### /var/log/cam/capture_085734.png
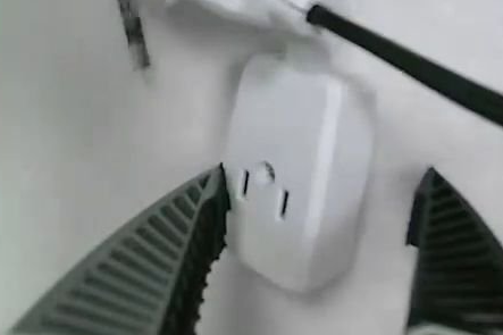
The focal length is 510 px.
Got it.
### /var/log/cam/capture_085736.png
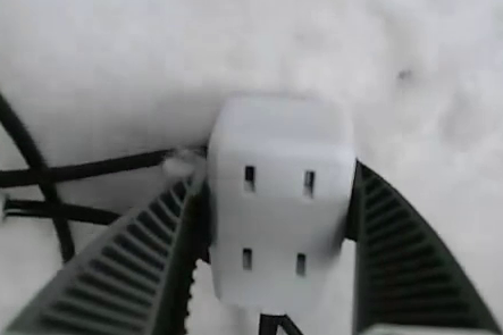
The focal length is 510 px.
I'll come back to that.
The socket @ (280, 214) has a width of 3.1 centimeters.
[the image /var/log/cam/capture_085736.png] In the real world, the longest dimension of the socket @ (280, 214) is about 5.4 centimeters.
